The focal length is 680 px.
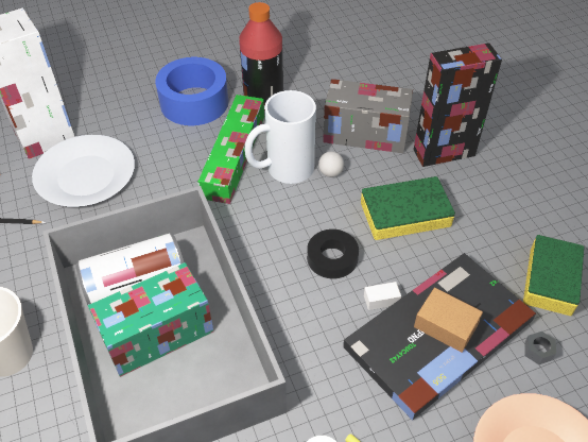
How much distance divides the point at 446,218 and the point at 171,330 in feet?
1.291

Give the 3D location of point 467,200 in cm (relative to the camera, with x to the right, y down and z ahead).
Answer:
(24.7, -2.9, 96.8)

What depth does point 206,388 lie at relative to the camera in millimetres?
782

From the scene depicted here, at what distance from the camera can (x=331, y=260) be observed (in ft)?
2.878

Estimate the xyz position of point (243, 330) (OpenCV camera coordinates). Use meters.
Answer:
(-0.061, 0.134, 0.830)

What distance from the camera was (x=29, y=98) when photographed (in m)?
0.958

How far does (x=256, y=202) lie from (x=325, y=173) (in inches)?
4.23

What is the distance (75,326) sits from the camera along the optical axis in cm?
81.2

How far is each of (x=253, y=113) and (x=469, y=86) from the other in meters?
0.320

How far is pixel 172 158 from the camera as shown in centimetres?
102.5

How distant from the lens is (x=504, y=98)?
1110 mm

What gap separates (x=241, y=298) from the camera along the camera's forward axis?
0.794 meters

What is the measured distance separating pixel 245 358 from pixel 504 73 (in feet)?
2.219

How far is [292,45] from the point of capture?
3.950 ft

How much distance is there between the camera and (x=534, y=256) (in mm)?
863

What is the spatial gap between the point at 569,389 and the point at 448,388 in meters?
0.143

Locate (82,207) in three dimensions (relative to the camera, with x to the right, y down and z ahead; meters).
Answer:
(-0.296, -0.018, 0.963)

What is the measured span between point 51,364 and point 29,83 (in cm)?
38.9
